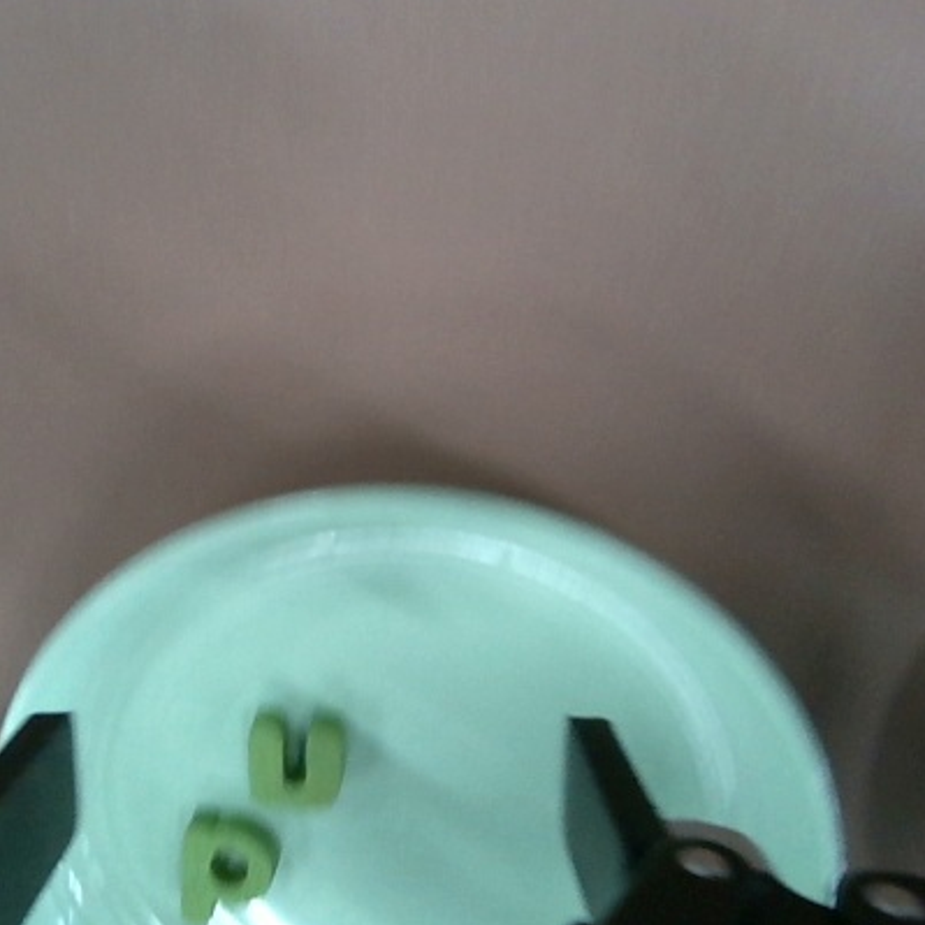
Q1. Is the green plate at (673, 631) right of the gripper or left of it?
A1. right

Q2. in my own camera frame should I move up or down so I'm pointing straight at the green plate at (673, 631)
A2. up

Q3. Would a 0.6 in advance of the TCP along its approach vector fall short of the green plate at (673, 631)?
A3. yes

